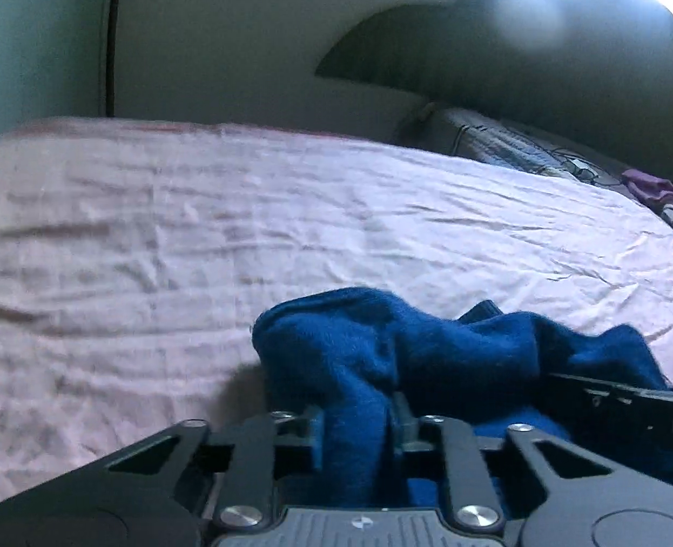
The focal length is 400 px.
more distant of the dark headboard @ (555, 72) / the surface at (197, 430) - The dark headboard @ (555, 72)
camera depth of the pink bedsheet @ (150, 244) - 10.8 in
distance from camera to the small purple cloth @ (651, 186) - 36.0 in
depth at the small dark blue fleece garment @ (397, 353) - 6.2 in
